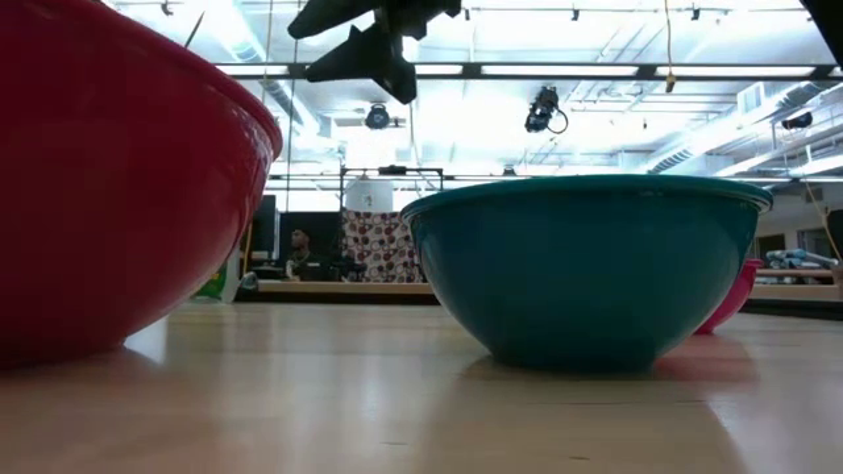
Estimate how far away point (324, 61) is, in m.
0.353
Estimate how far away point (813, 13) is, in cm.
39.7
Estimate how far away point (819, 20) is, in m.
0.395
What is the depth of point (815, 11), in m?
0.395
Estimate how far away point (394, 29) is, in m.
0.365
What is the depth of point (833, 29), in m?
0.388
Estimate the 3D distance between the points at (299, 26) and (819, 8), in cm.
46.1
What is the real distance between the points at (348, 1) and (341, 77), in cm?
6.5
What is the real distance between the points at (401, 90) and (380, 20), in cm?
6.2
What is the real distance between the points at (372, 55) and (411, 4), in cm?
5.1
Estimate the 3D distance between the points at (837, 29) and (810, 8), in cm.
3.1
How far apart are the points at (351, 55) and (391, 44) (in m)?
0.041
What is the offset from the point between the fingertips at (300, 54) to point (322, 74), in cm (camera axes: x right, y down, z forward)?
1.2, 0.9, 1.7
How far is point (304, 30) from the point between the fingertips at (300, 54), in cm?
2.5
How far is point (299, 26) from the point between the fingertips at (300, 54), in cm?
2.5
